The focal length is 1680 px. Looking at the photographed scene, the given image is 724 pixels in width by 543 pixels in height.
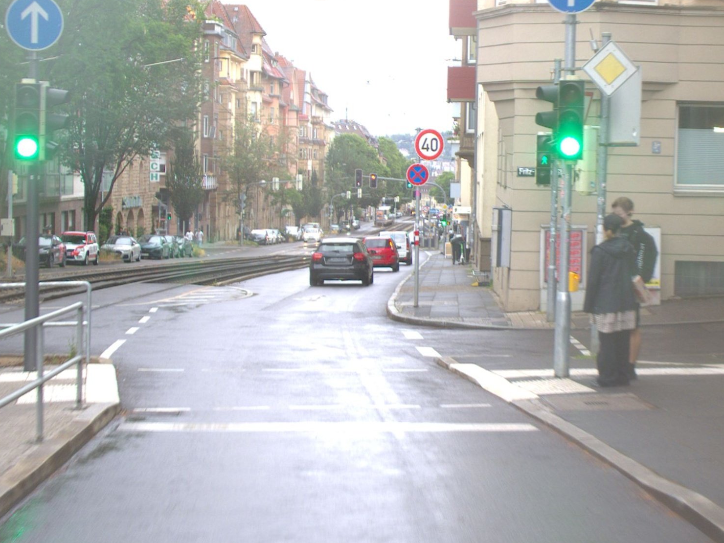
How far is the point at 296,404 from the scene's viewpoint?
1499cm

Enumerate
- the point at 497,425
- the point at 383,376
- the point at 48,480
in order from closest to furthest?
the point at 48,480 → the point at 497,425 → the point at 383,376

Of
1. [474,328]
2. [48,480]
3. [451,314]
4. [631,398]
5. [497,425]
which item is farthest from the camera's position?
[451,314]

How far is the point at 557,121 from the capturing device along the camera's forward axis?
95.0ft

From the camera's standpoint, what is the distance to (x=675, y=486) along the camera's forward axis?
32.3ft

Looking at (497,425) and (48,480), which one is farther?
(497,425)

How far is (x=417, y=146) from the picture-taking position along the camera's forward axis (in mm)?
30873

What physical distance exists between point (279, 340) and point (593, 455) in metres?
11.8

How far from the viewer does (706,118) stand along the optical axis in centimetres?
3476

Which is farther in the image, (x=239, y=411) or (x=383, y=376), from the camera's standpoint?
(x=383, y=376)

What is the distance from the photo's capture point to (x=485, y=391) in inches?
651

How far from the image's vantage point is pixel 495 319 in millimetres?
27318

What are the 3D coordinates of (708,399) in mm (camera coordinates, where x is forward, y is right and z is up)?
(14873, 3082, -1134)

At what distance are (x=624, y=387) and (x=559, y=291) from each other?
13.0 meters

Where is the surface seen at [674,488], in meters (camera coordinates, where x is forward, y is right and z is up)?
(9.68, 1.81, -1.25)

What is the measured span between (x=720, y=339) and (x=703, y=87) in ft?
21.4

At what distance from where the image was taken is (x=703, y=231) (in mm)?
28930

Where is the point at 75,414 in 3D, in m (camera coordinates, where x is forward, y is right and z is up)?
(13.72, -2.34, -1.16)

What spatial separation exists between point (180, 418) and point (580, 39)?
16.3m

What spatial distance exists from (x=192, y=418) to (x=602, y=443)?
11.7 ft

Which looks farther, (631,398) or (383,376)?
(383,376)

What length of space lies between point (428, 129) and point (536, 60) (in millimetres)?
2806

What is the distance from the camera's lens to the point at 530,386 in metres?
16.6
